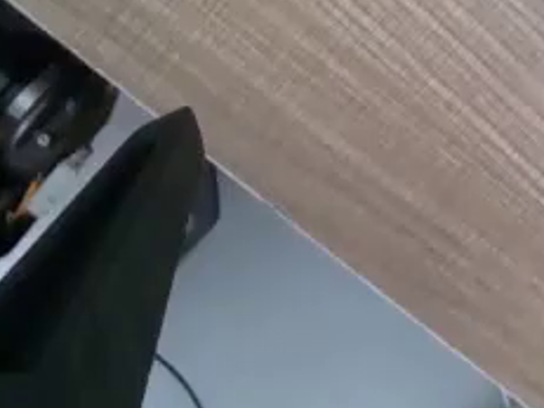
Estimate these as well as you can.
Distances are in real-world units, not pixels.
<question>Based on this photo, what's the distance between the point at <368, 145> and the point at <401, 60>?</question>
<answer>2.8 cm</answer>
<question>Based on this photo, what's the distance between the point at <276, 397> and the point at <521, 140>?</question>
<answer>94.9 cm</answer>
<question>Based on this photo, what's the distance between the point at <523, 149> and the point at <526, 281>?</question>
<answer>4.6 cm</answer>
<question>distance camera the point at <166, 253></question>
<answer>11.5 cm</answer>
